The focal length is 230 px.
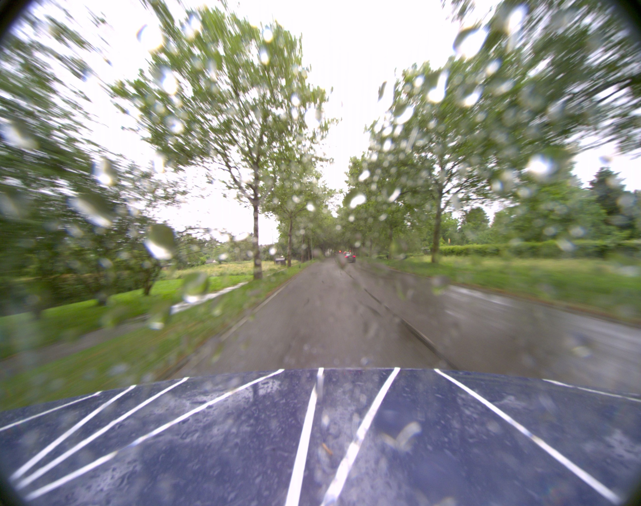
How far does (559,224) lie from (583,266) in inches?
440

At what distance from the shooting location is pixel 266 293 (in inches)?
361

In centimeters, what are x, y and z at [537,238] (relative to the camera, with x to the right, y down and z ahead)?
(2888, -229, 3016)

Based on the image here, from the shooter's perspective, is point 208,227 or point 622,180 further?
point 622,180

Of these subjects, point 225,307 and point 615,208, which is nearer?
point 225,307

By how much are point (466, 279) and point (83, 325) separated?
1832 centimetres

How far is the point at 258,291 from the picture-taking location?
32.0 ft

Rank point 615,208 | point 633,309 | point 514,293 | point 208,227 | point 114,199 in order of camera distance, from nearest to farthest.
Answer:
point 633,309
point 514,293
point 114,199
point 208,227
point 615,208

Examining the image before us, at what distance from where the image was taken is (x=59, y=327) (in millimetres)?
10515

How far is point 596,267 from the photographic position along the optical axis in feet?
52.8

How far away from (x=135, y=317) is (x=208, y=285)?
12919 millimetres

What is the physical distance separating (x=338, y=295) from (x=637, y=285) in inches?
665

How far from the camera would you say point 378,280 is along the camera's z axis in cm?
1328

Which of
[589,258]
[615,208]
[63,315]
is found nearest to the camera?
[63,315]

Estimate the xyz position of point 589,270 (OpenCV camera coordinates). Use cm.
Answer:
(1894, 109, 1590)

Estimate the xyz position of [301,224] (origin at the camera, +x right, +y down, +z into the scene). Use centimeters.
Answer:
(-336, -496, 3649)

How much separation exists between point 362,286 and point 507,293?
5591mm

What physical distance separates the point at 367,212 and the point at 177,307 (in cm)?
2436

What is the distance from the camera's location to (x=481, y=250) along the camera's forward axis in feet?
108

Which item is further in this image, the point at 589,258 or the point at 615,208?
the point at 615,208

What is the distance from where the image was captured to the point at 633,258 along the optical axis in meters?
17.8

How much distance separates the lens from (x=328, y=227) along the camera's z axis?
50.9 m

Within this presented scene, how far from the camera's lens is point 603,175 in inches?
1481
